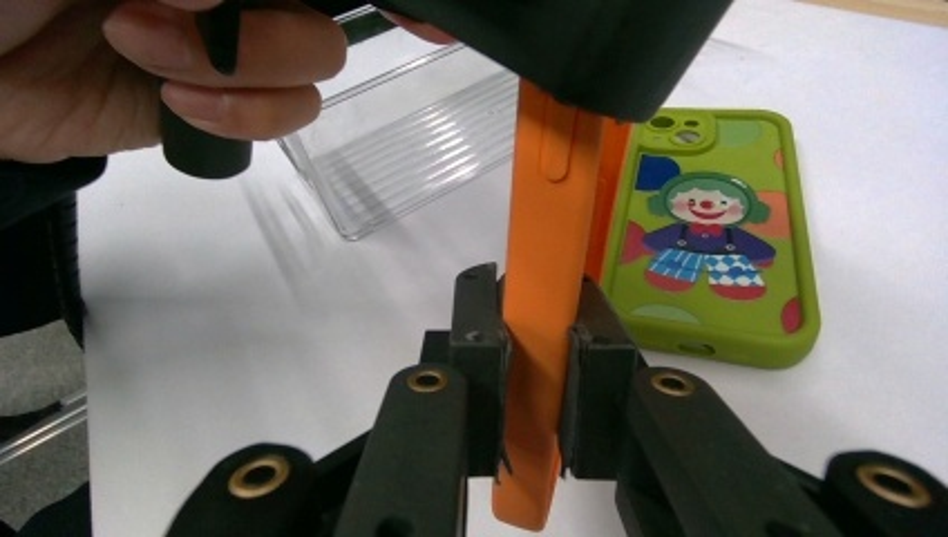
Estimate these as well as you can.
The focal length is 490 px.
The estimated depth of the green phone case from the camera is eight inches.
